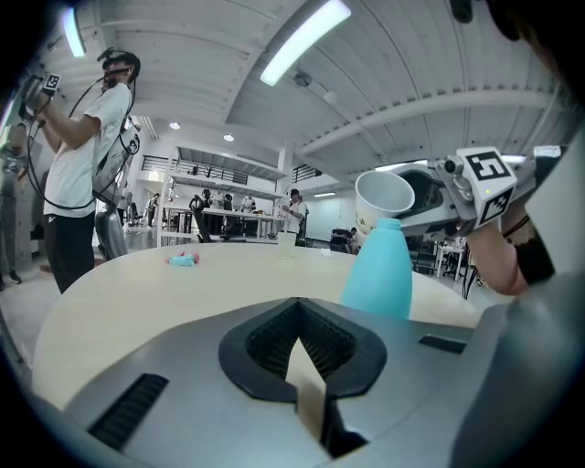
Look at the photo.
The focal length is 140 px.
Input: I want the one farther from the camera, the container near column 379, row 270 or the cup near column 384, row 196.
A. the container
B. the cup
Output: B
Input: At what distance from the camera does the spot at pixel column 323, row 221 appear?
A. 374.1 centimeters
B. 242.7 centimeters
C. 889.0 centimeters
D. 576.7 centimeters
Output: D
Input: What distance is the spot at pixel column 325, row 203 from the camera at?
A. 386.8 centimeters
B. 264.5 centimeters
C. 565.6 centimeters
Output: C
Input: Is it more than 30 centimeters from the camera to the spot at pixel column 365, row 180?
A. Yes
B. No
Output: B
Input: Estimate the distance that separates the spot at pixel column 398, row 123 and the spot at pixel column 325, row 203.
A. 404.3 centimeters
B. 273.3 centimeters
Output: A
